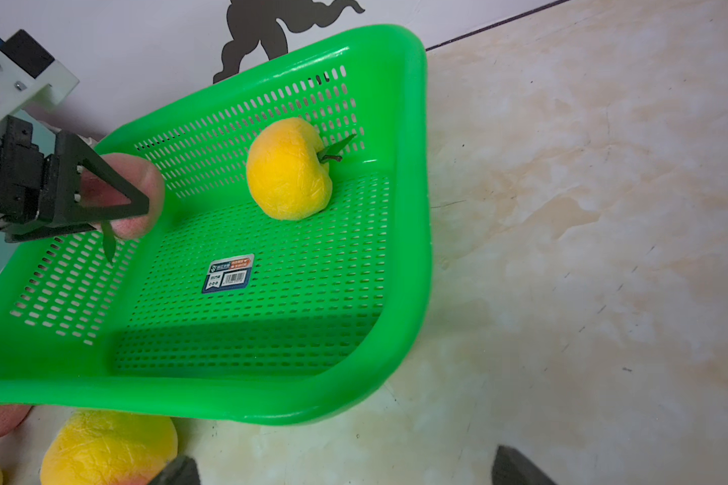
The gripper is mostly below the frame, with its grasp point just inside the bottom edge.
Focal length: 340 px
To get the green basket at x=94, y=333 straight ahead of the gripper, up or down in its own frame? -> down
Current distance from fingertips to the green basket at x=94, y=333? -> 13.7 inches
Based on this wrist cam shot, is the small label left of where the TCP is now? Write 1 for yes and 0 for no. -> 1
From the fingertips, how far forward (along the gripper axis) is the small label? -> 9.2 inches
